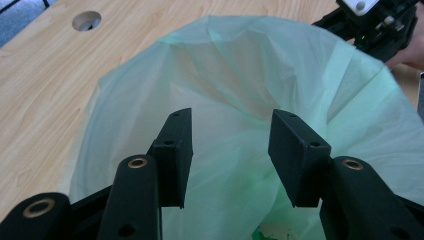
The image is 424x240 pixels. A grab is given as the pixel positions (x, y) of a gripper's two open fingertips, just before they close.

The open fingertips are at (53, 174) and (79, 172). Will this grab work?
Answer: Yes

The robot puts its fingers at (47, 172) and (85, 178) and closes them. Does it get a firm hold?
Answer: Yes

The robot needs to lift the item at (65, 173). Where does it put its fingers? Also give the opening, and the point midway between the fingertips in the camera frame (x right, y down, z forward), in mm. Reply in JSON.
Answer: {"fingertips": [[50, 177], [80, 166]], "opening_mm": 35, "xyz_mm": [-173, 61, 255]}

